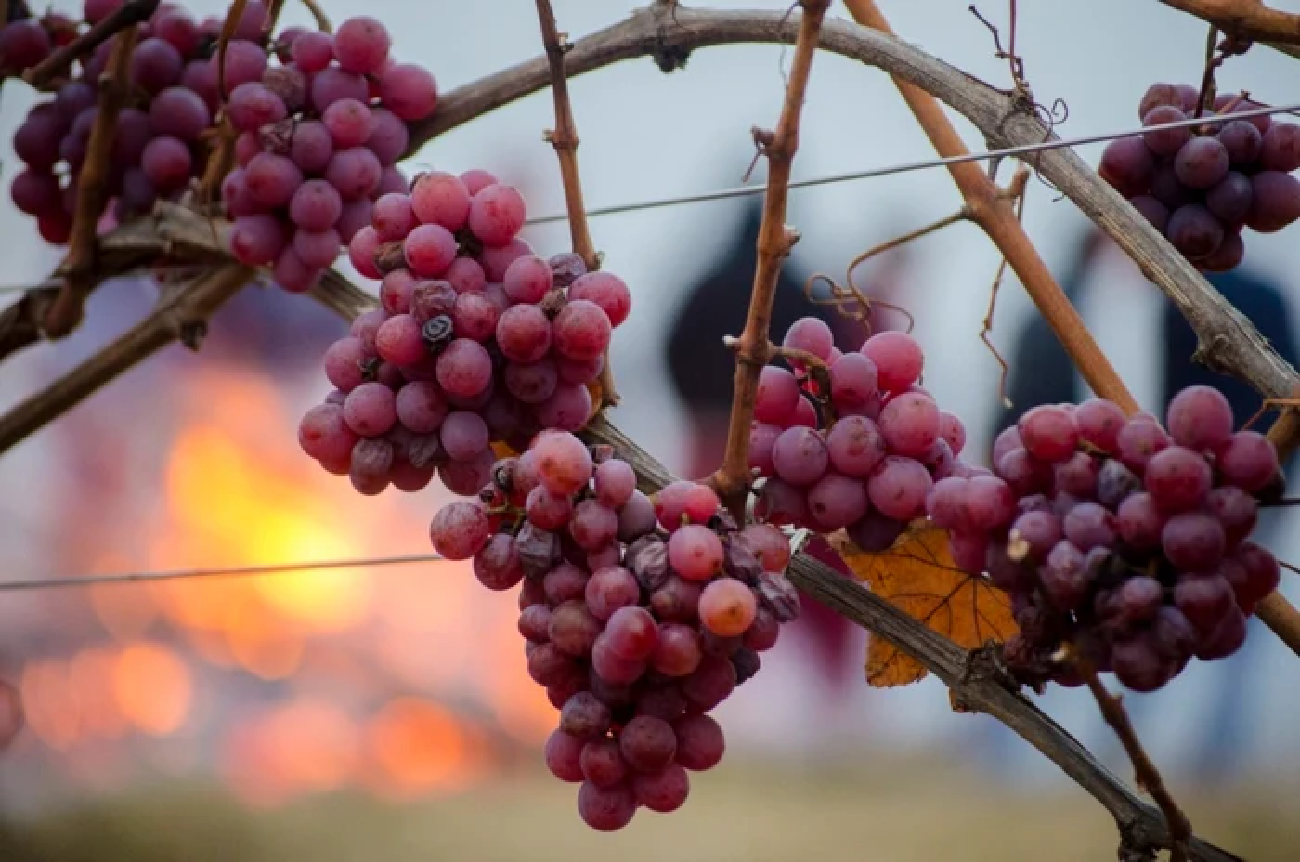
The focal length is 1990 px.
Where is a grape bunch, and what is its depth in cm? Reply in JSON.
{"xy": [623, 613], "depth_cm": 54.0}
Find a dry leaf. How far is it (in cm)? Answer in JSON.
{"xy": [925, 599], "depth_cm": 63.9}
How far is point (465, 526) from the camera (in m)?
0.566
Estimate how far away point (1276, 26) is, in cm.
58.0
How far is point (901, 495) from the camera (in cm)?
56.4
